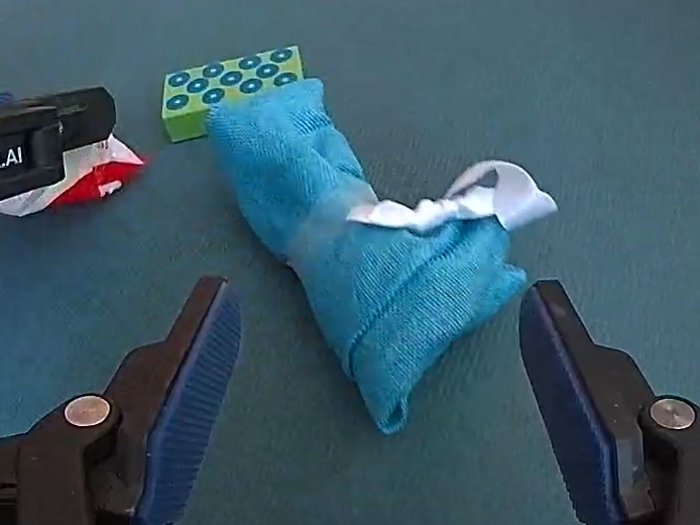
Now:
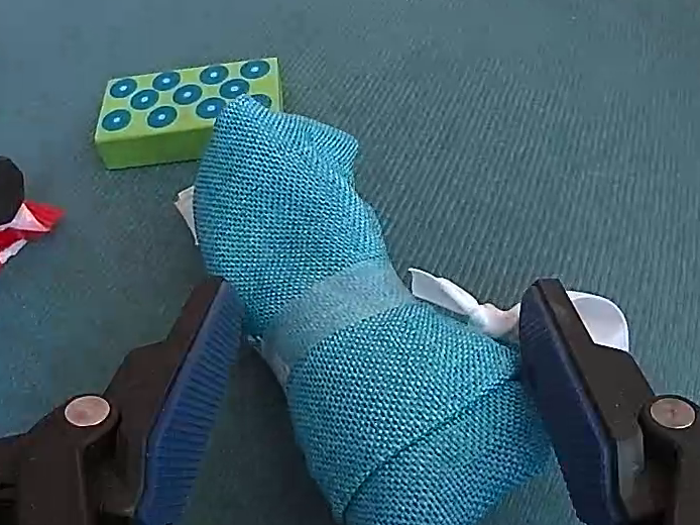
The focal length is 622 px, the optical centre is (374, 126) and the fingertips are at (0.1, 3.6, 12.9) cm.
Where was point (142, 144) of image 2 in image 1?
[200, 118]
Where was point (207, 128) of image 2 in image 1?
[248, 103]
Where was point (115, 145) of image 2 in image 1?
[179, 120]
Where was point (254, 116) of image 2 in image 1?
[283, 90]
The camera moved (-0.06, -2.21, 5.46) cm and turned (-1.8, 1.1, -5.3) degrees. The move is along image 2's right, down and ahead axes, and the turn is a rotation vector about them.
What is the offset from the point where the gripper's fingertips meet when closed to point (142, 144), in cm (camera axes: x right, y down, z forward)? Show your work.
In image 1: (200, 118)
Lens distortion: small
Corrected for the turn = (200, 118) rotated by (1.8, -1.1, 5.3) degrees = (189, 82)
Parallax in y = 82 - 144 = -62 px
Pixels from centre = 82 - 126 = -44 px
Depth = (focal length · move down - pixels from centre · move ahead) / parallax = (622 · (-2.21) - (-44) · 5.46) / (-62) = (-1374.62 - (-240.24)) / (-62) = -1134.38 / (-62) = 18.3 cm
Right of the camera ≈ -7.1 cm
Down from the camera ≈ 0.6 cm
Offset = (right, down, depth) - fingertips = (-7.1, 0.6, 18.3) - (0.1, 3.6, 12.9) = (-7.2, -3.0, 5.4) cm
Between the fingers? no
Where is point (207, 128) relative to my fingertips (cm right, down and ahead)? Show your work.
In image 1: (248, 103)
Lens distortion: small
Corrected for the turn = (248, 103) rotated by (1.8, -1.1, 5.3) degrees = (239, 71)
Parallax in y = 71 - 128 = -57 px
Pixels from centre = 71 - 126 = -55 px
Depth = (focal length · move down - pixels from centre · move ahead) / parallax = (622 · (-2.21) - (-55) · 5.46) / (-57) = (-1374.62 - (-300.3)) / (-57) = -1074.32 / (-57) = 18.8 cm
Right of the camera ≈ -5.2 cm
Down from the camera ≈ 0.1 cm
Offset = (right, down, depth) - fingertips = (-5.2, 0.1, 18.8) - (0.1, 3.6, 12.9) = (-5.3, -3.5, 5.9) cm
Between the fingers? no
